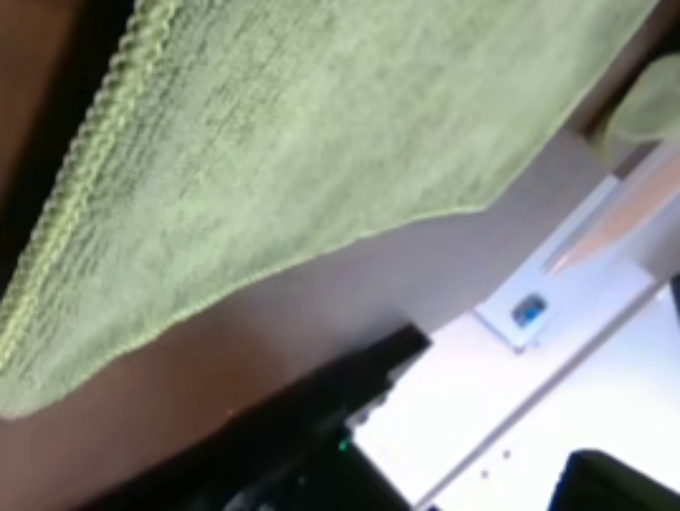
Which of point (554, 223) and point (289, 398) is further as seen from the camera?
point (554, 223)

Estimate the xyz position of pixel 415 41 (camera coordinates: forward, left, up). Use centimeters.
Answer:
(19.5, -1.7, 5.0)

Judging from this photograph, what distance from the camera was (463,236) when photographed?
49.5 centimetres

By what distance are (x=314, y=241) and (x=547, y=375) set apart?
3213 mm

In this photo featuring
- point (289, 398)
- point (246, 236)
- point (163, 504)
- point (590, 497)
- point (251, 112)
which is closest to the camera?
point (590, 497)

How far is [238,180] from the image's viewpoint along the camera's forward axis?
173mm

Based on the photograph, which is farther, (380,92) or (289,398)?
(289,398)

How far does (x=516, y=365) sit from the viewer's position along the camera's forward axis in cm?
334.8

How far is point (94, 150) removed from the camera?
106 millimetres

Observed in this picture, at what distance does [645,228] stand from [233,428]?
3.079m

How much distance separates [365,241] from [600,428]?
3.236m

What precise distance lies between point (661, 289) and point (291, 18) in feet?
10.967

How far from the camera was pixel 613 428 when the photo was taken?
11.022ft

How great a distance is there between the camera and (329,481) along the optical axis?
476mm

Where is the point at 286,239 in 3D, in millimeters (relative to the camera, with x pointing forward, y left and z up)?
(227, 15, 5)

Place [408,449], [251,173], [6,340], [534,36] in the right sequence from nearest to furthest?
[6,340] < [251,173] < [534,36] < [408,449]

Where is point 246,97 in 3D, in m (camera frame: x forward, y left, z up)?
(0.146, 0.017, 0.028)

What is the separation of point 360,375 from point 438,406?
292.0 cm

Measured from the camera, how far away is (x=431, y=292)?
58.0 cm

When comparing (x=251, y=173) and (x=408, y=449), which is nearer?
(x=251, y=173)

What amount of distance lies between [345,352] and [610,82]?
210 mm

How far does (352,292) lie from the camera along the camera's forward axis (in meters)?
0.389

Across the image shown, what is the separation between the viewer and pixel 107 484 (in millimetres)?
322
